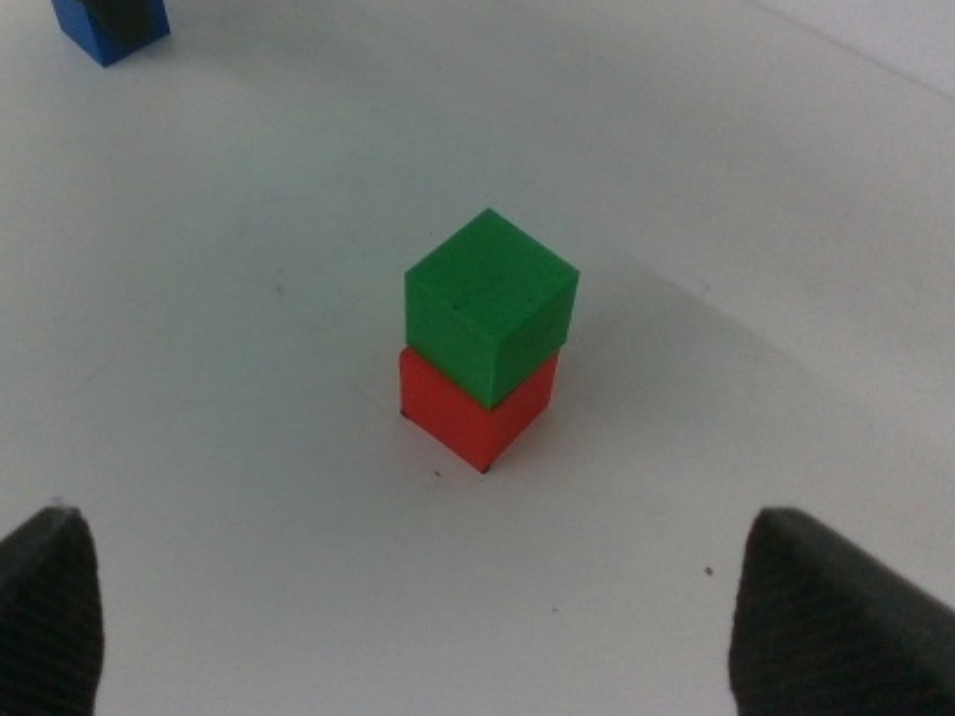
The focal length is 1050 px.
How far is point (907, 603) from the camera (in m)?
0.092
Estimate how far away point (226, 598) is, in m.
0.442
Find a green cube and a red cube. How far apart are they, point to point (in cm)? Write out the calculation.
Green cube: at (491, 287), depth ≈ 40.9 cm
Red cube: at (477, 428), depth ≈ 45.0 cm
Difference in the image plane ≈ 6.0 cm
Depth difference = 45.0 − 40.9 = 4.1 cm
Straight-line distance = √(difference in the image plane² + depth difference²) = √(6.0² + 4.1²) = 7.3 cm
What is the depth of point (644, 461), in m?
0.475
